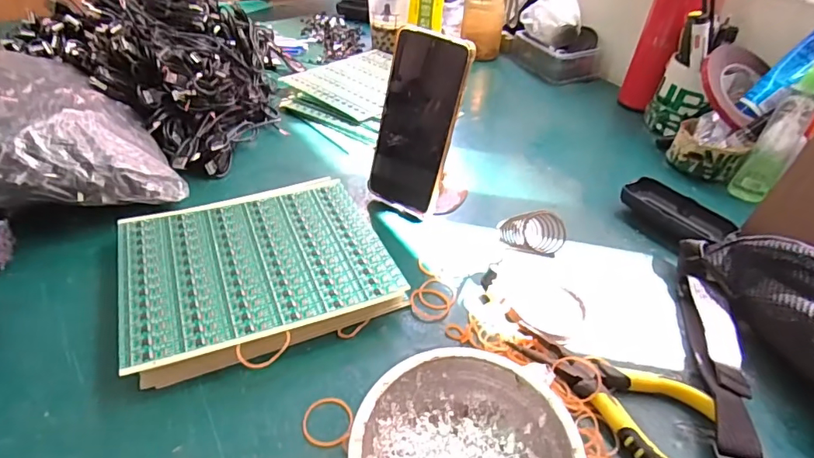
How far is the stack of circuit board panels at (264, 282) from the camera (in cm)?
41.5
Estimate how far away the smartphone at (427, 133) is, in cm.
47.2
